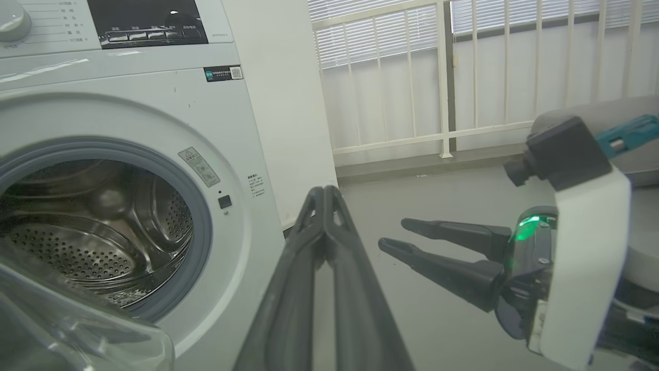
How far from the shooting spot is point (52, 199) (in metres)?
0.595

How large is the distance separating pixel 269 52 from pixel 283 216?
0.747 meters

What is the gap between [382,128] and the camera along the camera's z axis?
1.883 metres

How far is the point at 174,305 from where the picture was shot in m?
0.465

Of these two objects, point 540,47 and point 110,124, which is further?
point 540,47

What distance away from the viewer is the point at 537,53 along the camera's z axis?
1542mm

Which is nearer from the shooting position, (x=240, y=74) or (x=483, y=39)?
(x=240, y=74)

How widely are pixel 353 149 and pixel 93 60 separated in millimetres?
1713

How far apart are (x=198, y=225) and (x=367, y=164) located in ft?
5.321

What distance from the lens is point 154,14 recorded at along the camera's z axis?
1.258 feet

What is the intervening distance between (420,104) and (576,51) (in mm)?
994

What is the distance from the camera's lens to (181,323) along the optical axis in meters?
0.475

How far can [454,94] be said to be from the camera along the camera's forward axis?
1.704m

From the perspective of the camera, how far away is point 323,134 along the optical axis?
4.361 ft

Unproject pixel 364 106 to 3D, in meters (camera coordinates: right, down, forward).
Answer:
(0.273, -0.522, 1.840)

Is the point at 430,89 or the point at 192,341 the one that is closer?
the point at 192,341

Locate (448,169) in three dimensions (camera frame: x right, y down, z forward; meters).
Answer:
(0.832, -0.058, 1.728)

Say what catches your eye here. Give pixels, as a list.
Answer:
- white cover (587, 257)
